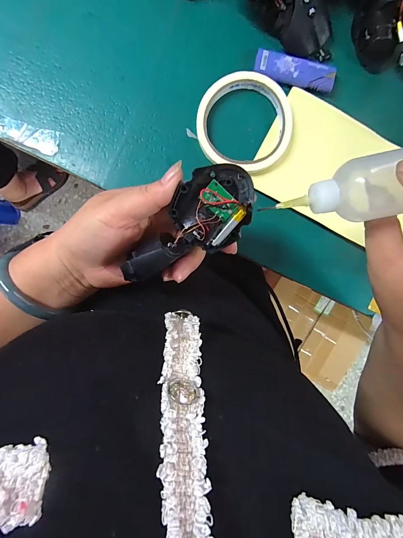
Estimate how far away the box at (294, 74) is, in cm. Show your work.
Opposite edges: (254, 61), (334, 82)
Real size ≈ 8.1 cm
Size in pixels = sqrt((334 - 254)^2 + (82 - 61)^2) = 83 px
Focal length ≈ 270 px
Depth = focal length * real size / size in pixels = 270 * 8.1 / 83 = 26.3 cm
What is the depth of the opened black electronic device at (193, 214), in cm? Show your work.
Opposite edges: (230, 164), (147, 280)
Real size ≈ 10.1 cm
Size in pixels = sqrt((230 - 147)^2 + (280 - 164)^2) = 143 px
Depth = focal length * real size / size in pixels = 270 * 10.1 / 143 = 19.1 cm
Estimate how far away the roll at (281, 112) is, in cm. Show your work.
Opposite edges: (250, 71), (250, 174)
Real size ≈ 10.2 cm
Size in pixels = 174 - 71 = 103 px
Depth = focal length * real size / size in pixels = 270 * 10.2 / 103 = 26.7 cm
